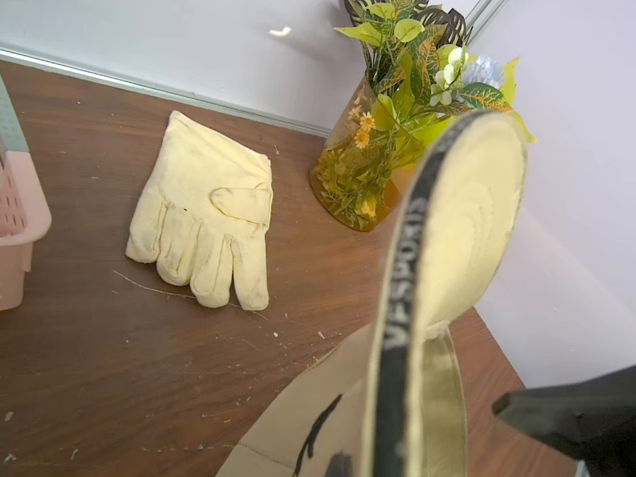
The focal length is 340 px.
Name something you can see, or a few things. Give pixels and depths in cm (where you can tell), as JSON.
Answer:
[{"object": "cream glove", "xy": [200, 214], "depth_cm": 37.9}, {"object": "brim", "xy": [472, 202]}]

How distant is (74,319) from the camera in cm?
26.5

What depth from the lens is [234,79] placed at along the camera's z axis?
0.534 m

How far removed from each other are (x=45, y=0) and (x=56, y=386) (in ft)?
1.184

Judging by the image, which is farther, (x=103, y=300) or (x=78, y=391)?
(x=103, y=300)

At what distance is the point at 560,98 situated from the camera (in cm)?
54.8

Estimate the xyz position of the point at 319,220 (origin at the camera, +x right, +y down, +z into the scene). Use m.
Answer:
(0.005, -0.021, 0.507)

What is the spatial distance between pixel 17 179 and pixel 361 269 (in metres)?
0.373

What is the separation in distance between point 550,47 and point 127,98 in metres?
0.639

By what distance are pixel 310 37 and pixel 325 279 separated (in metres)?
0.339

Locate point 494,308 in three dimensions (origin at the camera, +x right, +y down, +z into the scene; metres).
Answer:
(0.350, 0.130, 0.628)

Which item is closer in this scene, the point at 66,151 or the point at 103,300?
the point at 103,300

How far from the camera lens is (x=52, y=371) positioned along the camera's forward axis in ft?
0.787

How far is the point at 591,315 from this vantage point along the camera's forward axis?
0.518 meters

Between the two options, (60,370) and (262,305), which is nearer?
(60,370)

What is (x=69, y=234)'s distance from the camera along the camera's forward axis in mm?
302

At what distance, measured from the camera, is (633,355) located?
1.573ft

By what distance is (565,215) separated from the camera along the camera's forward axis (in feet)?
1.786
